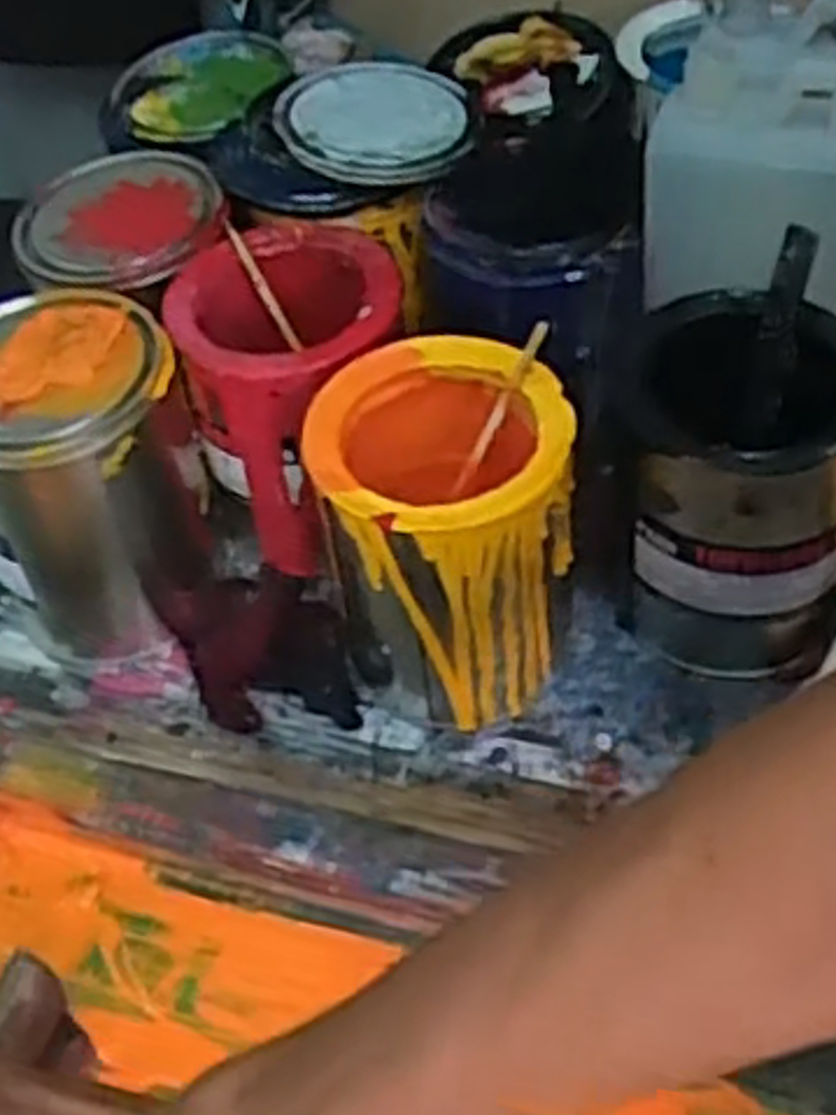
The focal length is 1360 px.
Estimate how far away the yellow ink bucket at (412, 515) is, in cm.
60.9
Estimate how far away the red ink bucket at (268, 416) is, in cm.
67.7
